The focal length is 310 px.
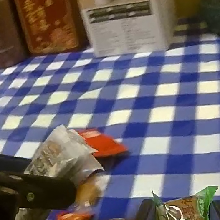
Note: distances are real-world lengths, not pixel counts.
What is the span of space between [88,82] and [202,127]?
21.6 centimetres

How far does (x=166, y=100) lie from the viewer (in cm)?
39.1

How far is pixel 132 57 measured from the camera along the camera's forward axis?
52.4 cm

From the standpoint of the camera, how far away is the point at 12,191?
0.124 metres

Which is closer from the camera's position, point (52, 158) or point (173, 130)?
point (52, 158)

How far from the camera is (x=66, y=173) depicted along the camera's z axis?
0.189 m

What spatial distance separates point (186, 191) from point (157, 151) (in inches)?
2.51

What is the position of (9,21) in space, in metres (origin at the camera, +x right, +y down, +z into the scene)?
(-0.207, -0.176, 0.591)

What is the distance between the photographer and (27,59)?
62.8cm

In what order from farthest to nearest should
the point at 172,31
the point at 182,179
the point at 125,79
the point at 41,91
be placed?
the point at 172,31 → the point at 41,91 → the point at 125,79 → the point at 182,179

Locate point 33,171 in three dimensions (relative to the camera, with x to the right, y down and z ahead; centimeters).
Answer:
(-5.3, 4.0, 20.3)

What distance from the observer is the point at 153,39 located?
50.6 centimetres

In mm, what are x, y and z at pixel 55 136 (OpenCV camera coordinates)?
(-37, 17, 207)

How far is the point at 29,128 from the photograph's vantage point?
0.422 meters

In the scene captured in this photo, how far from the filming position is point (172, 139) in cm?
33.1

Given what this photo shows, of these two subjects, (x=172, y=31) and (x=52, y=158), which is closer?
(x=52, y=158)

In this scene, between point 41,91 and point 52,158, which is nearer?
point 52,158

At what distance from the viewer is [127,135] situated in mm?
355

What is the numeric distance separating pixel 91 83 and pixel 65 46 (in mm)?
155

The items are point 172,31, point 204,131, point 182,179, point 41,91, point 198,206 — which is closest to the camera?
point 198,206

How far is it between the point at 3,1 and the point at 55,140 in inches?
18.36

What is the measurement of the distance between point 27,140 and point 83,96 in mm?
106

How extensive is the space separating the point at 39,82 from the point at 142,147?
0.890 ft
